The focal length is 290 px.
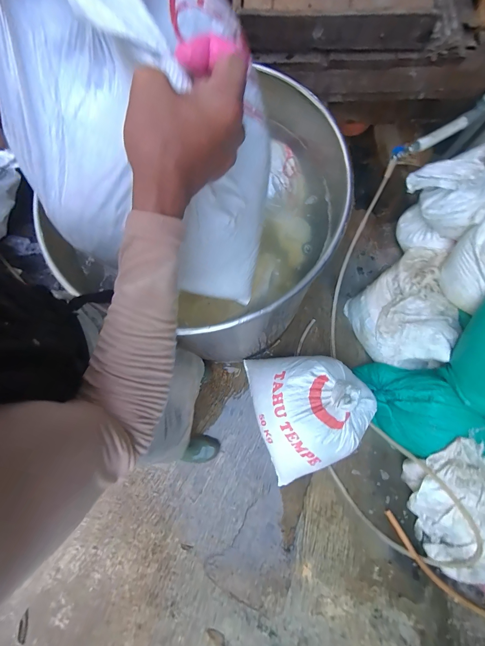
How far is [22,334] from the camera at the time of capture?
0.365m

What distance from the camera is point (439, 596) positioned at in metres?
1.094

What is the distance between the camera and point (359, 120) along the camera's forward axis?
1.202 m

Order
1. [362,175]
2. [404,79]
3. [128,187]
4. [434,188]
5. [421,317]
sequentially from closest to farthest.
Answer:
[128,187] < [404,79] < [434,188] < [421,317] < [362,175]

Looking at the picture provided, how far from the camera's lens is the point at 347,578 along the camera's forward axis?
1.167m

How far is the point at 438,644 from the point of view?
1.093 m

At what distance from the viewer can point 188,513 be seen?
1229 millimetres

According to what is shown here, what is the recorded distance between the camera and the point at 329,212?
0.872 metres

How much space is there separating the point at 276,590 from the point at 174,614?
41.5 centimetres

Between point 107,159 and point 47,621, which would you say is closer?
point 107,159

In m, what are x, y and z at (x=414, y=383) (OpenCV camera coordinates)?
(0.675, 0.239, 1.150)

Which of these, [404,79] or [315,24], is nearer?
[315,24]

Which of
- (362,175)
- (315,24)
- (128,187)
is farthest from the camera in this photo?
(362,175)

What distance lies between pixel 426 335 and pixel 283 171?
828mm

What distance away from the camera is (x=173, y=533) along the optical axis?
122.1cm

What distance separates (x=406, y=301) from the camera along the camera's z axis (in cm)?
118.8

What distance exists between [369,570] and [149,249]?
1.527m

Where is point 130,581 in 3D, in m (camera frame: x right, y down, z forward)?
(-0.455, 1.049, 1.188)

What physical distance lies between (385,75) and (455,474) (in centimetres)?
131.0

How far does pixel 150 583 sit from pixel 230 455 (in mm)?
588

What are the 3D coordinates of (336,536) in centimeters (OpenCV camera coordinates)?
(38.4, 87.6, 120.5)

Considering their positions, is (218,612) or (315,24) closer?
(315,24)

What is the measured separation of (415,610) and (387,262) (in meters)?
1.429
